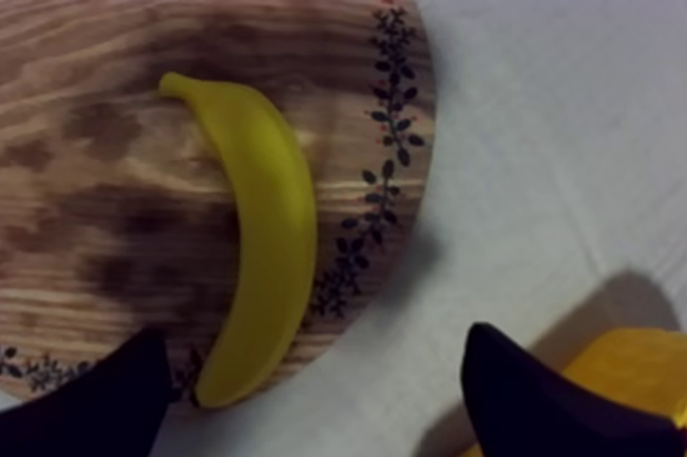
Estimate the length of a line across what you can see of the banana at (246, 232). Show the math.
Physical size: about 12.3 cm
Edge pixels: (229, 83), (264, 378)
Size in the image = sqrt((264 - 229)^2 + (378 - 83)^2) = 297 px
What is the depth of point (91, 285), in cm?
20.6
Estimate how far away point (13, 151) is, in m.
0.19
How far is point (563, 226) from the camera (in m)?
0.25
